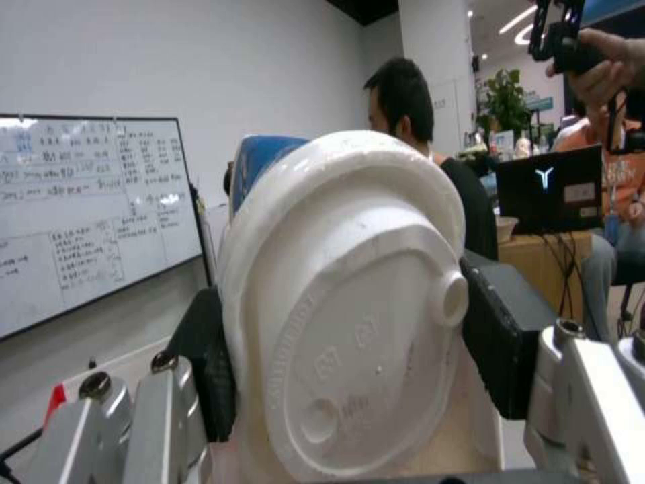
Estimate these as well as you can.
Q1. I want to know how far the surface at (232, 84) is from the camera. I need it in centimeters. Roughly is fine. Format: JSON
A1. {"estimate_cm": 328}

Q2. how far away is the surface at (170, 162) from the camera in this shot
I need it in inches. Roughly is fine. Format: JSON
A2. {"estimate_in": 102}

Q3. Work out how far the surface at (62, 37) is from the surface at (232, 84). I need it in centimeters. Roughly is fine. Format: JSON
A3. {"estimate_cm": 145}

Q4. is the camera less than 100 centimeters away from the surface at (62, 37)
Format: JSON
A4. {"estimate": false}

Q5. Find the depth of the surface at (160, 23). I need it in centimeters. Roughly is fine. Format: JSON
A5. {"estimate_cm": 266}

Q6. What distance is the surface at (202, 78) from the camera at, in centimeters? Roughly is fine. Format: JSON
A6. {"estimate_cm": 298}

